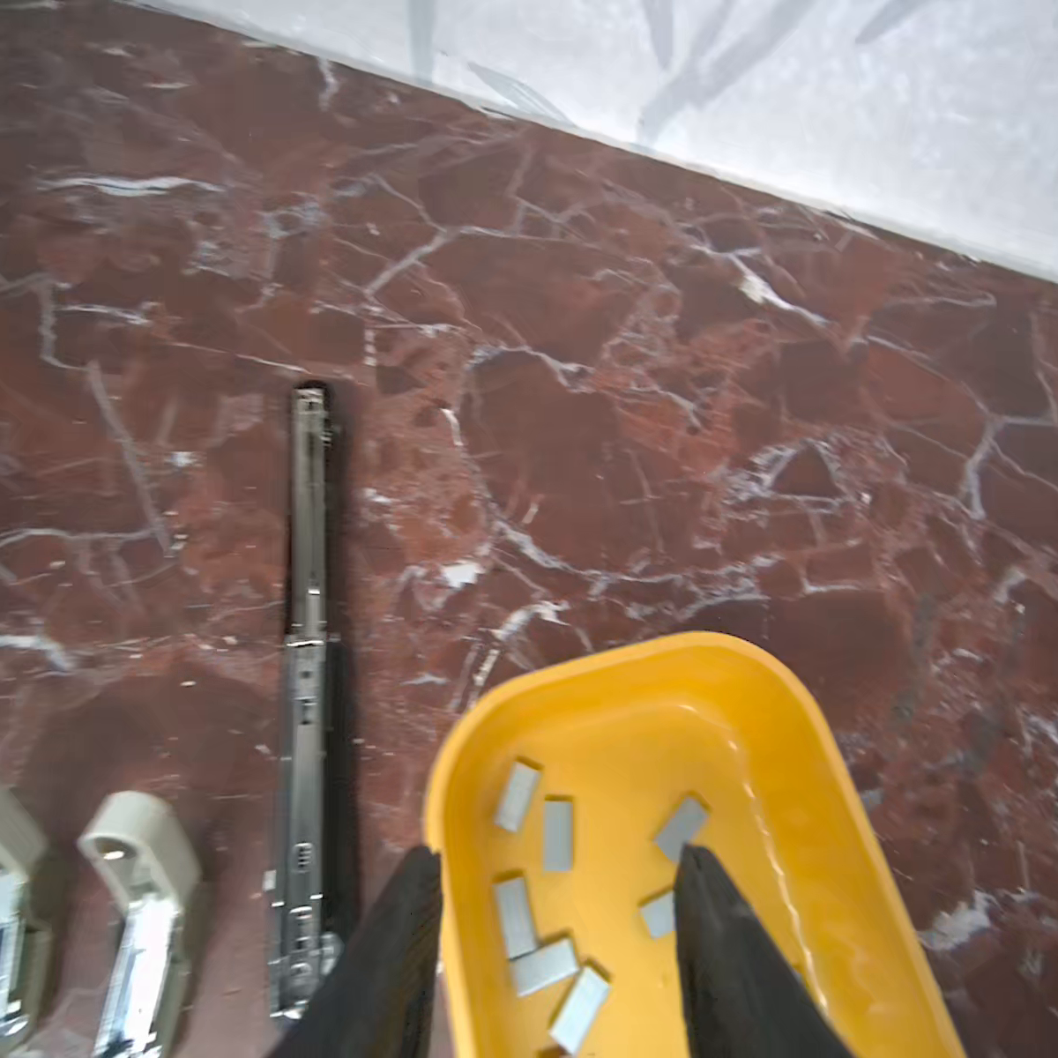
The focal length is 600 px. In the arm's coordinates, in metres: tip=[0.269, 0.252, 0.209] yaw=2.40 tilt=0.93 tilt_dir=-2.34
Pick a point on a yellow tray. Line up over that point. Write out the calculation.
Yellow tray: pixel (642, 655)
Going straight down, the gripper lands at: (524, 861)
Offset right in the picture: about 0.048 m
Offset up in the picture: about 0.072 m
Picture right, in the arm's axes = (cos(yaw), sin(yaw)) = (cos(2.40), sin(2.40)) = (-0.737, 0.675)
Picture up, in the arm's axes = (-sin(yaw), cos(yaw)) = (-0.675, -0.737)
Move = offset right * picture right + offset up * picture up = 0.048 * (-0.737, 0.675) + 0.072 * (-0.675, -0.737) = (-0.084, -0.021) m
New position = tip + move = (0.269, 0.252) + (-0.084, -0.021) = (0.185, 0.231) m
Length of the move = sqrt((-0.084)^2 + (-0.021)^2) = 0.087 m
Lined up before moving (within 0.02 m)? 0.087 >= 0.02, so no
